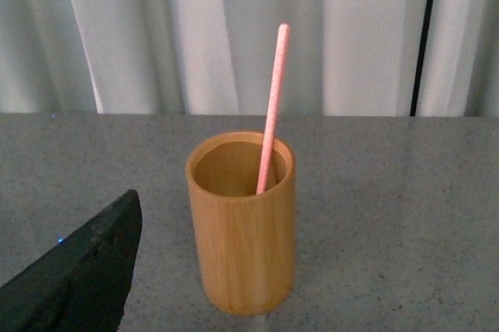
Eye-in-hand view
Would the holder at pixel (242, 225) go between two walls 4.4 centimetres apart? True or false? false
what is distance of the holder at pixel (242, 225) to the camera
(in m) The camera is 0.329 metres from the holder at pixel (242, 225).
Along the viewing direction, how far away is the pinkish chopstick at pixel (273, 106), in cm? That's 36.7 centimetres.
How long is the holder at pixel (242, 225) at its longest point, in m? That's around 0.147 metres.
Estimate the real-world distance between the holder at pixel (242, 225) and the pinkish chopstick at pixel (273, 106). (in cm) Somewhere around 9.4 centimetres.
